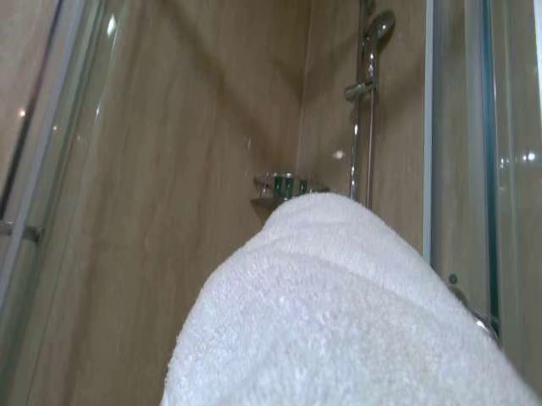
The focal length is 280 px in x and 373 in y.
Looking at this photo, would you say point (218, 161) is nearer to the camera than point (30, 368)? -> No.
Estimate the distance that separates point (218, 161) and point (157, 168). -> Roughly 22.1 centimetres.
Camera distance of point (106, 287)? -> Roughly 79.4 centimetres.
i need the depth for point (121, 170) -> Roughly 84.4 centimetres.
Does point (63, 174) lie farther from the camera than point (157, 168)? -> No.
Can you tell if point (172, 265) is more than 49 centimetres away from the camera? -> Yes.
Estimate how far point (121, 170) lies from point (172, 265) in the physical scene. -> Roughly 27.3 centimetres.
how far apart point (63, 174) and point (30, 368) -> Roughly 37.0 centimetres.
